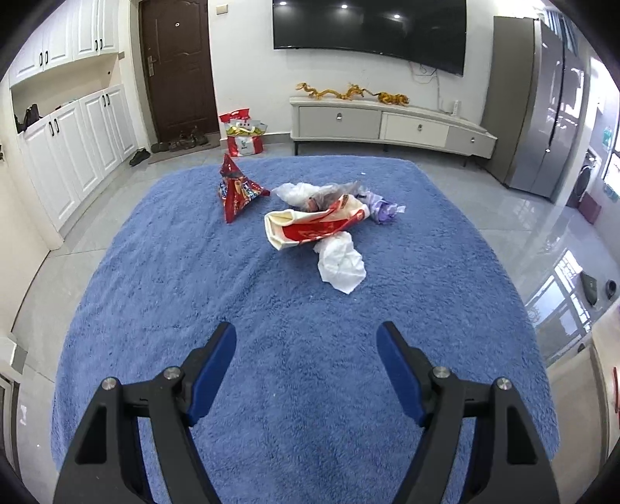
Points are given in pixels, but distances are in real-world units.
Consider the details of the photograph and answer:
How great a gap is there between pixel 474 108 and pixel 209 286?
2.536m

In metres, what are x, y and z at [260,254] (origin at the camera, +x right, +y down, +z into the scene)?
(-0.053, -0.007, 0.274)

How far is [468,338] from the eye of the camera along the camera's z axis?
193 millimetres

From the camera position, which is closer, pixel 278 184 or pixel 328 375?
pixel 328 375

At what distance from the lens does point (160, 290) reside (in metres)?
0.238

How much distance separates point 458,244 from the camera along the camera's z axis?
0.930 ft

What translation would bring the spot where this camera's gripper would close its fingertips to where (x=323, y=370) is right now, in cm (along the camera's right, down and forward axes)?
(1.4, 5.6, 5.3)

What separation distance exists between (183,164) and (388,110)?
165.4cm

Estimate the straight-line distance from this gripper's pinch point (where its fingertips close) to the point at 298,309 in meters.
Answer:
0.095

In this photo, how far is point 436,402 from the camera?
5.9 cm

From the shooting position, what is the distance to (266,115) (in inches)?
63.49

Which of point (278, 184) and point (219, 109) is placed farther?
point (219, 109)

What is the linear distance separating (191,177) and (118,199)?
63.02 inches

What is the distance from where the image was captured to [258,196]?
357mm

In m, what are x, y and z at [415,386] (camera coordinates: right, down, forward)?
(0.037, 0.043, 0.067)

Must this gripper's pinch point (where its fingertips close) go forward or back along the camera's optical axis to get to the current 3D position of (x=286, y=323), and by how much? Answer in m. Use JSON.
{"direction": "forward", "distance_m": 0.084}

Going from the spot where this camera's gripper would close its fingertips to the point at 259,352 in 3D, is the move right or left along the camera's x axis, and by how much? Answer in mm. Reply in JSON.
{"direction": "left", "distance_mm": 41}

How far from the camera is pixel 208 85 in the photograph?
1.763 metres

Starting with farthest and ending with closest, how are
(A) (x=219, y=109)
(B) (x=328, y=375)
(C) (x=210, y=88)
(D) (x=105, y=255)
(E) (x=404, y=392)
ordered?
1. (C) (x=210, y=88)
2. (A) (x=219, y=109)
3. (D) (x=105, y=255)
4. (B) (x=328, y=375)
5. (E) (x=404, y=392)

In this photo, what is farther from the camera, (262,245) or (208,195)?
(208,195)

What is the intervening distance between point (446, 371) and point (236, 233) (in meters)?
0.282

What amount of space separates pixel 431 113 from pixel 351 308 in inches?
76.74

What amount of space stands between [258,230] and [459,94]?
230.5 centimetres

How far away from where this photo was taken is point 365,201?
0.302 metres

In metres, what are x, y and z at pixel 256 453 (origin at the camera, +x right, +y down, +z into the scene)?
(-0.038, 0.144, 0.133)

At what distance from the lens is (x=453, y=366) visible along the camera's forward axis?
17.6 centimetres

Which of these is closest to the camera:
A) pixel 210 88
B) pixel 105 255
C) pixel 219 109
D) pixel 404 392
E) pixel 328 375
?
pixel 404 392
